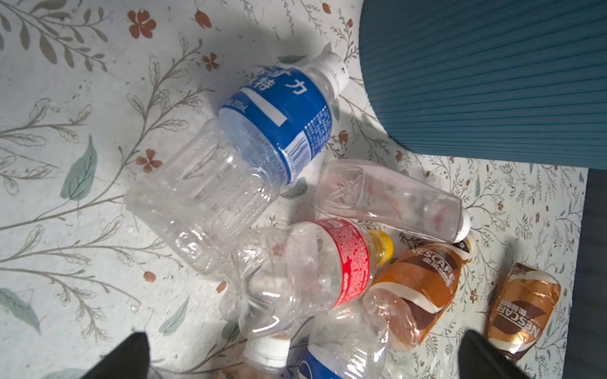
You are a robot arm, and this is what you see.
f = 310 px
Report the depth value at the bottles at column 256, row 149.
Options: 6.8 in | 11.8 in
6.8 in
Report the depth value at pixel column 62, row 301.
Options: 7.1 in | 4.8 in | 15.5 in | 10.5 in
7.1 in
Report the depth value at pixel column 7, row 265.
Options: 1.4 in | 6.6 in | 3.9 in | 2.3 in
6.6 in
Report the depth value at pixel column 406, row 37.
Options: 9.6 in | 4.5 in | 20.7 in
9.6 in
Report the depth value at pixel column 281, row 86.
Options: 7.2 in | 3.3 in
7.2 in
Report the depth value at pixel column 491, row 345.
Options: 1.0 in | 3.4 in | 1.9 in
3.4 in
